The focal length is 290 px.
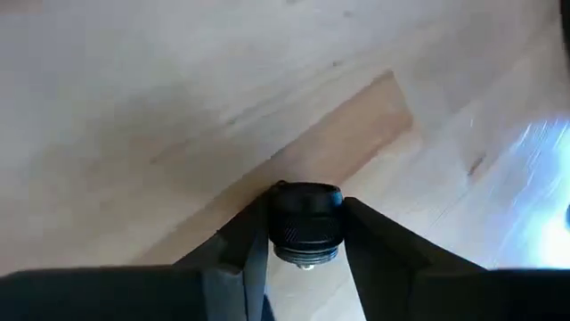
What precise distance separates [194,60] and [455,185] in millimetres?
148

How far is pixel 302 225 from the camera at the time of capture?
0.096 meters

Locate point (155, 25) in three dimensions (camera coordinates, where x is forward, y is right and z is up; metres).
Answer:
(0.092, -0.041, 0.043)

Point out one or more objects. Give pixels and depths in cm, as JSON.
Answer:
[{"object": "round black cap", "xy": [305, 226], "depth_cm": 9.6}]

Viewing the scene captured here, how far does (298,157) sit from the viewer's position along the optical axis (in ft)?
0.383

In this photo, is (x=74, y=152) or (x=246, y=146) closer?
(x=74, y=152)

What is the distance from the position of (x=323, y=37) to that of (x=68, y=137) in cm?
9.7

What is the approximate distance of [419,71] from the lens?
0.466 feet

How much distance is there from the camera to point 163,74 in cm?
9.4

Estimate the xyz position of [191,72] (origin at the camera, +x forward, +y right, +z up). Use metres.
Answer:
(0.098, -0.031, 0.030)

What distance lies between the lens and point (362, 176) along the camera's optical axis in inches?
5.18

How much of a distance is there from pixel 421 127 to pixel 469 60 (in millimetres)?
51

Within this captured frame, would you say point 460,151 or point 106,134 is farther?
point 460,151

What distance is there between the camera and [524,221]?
0.621ft

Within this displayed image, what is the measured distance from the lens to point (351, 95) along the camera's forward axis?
0.413 ft

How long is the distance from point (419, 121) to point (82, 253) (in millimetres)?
149

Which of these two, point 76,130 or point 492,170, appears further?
point 492,170

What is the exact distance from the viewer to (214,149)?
0.102 meters
